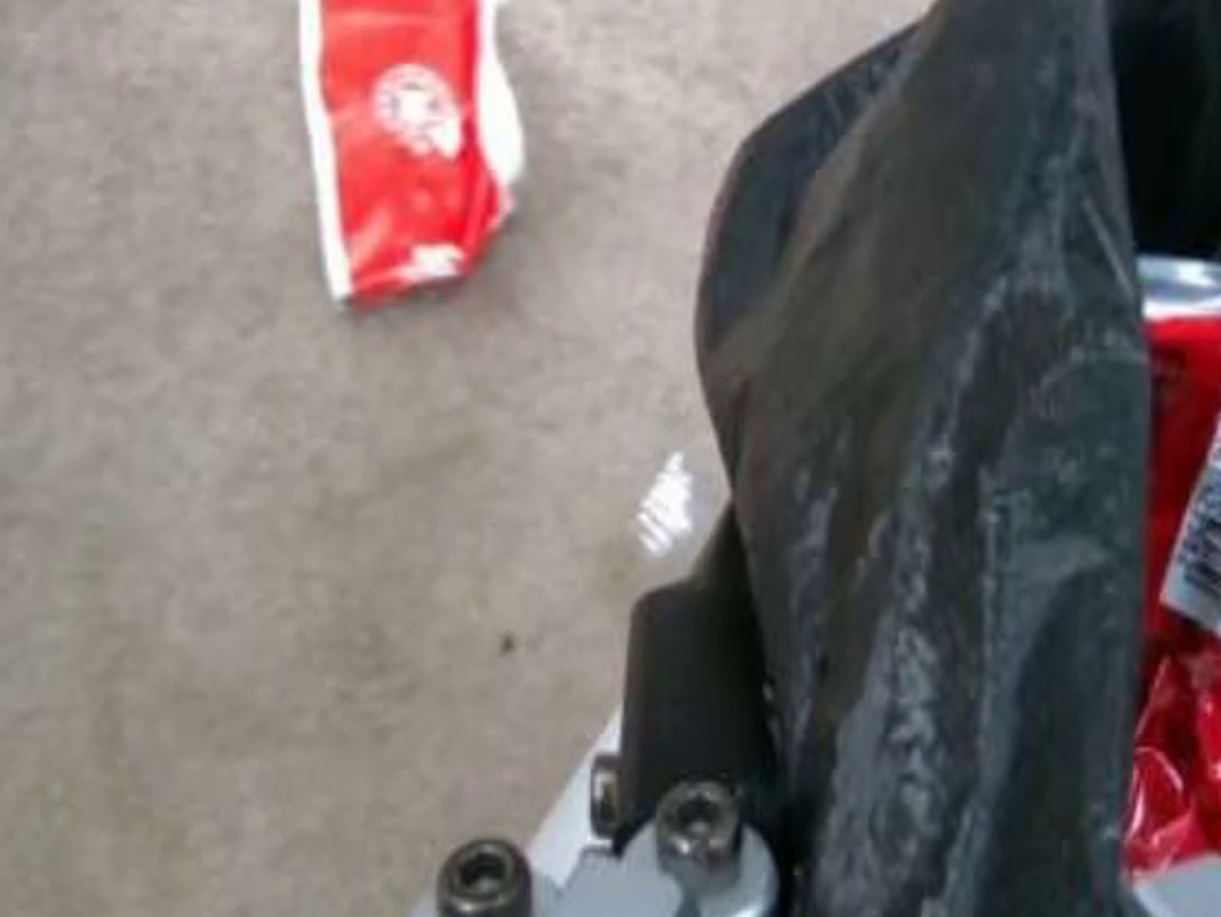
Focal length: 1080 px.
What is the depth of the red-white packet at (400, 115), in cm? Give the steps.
Actual span ~ 9.8 cm
Edge pixels: (306, 127), (516, 101)
Span in the image = sqrt((516 - 306)**2 + (127 - 101)**2) = 212 px
Depth = focal length * actual span / span in the image = 1080 * 9.8 / 212 = 49.9 cm
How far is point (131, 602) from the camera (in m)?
0.393
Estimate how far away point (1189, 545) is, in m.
0.142
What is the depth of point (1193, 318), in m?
0.134
